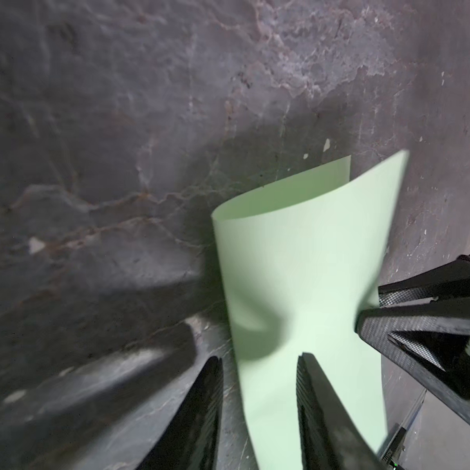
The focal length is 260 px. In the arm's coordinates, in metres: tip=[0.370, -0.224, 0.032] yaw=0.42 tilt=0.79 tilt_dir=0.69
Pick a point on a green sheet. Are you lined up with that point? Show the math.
Green sheet: at (304, 306)
Where the gripper would land, going straight down: (231, 351)
Gap right in the picture ≈ 0.031 m
Gap up in the picture ≈ 0.011 m
Picture right, in the arm's axes = (cos(yaw), sin(yaw)) = (cos(0.42), sin(0.42)) = (0.913, 0.408)
Picture up, in the arm's axes = (-sin(yaw), cos(yaw)) = (-0.408, 0.913)
Move = gap right · picture right + gap up · picture up = 0.031 · (0.913, 0.408) + 0.011 · (-0.408, 0.913) = (0.024, 0.023) m
Goal = tip + move = (0.370, -0.224) + (0.024, 0.023) = (0.394, -0.201) m
Length of the move = √(0.024² + 0.023²) = 0.033 m
Lined up (within 0.02 m)? 0.033 ≥ 0.02, so no
